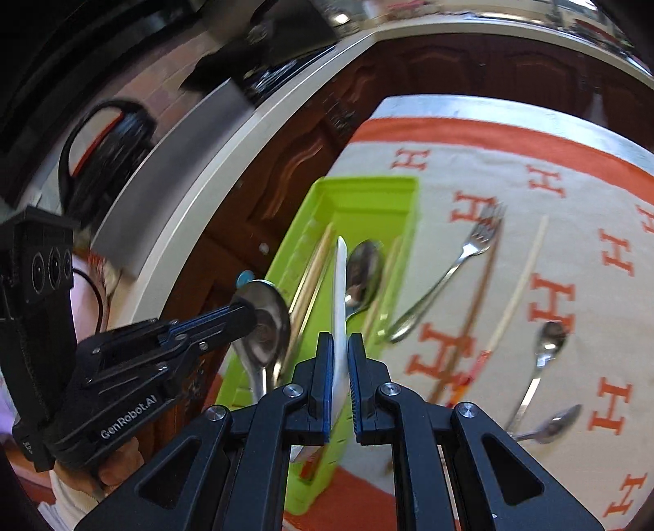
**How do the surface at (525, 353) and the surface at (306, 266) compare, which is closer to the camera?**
surface at (525, 353)

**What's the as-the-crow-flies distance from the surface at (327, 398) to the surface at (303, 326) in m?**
0.164

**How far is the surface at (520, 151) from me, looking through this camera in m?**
0.225

